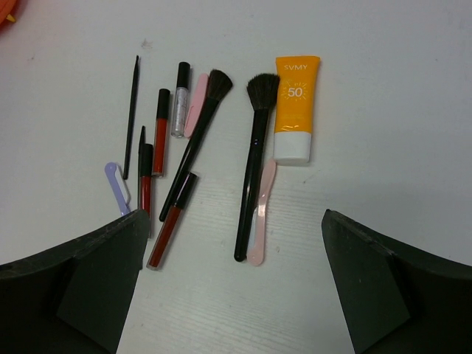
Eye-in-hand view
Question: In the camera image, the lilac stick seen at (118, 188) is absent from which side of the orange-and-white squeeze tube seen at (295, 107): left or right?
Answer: right

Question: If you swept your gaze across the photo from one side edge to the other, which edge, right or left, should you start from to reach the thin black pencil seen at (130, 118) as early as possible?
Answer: left

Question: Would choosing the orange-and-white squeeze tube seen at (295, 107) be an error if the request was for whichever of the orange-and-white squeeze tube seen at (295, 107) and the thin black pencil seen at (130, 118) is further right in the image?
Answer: no

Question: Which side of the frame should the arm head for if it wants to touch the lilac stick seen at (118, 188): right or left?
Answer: left

